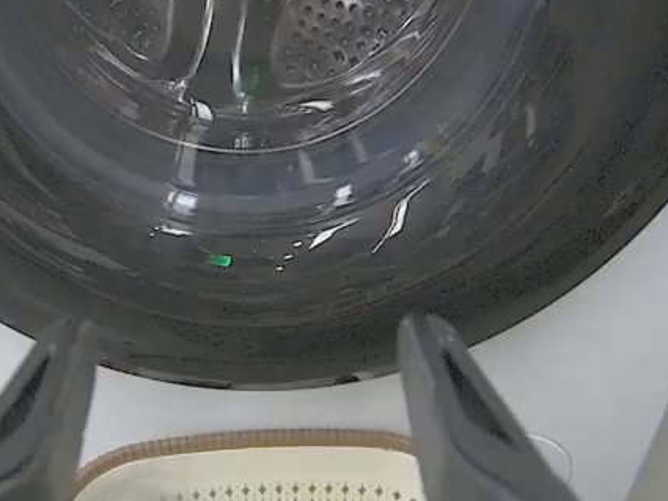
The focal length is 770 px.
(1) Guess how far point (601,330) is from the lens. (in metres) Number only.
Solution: 0.527
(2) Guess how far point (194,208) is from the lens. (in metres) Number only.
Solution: 0.475
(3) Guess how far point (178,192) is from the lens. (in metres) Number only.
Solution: 0.477
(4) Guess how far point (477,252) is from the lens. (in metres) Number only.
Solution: 0.435
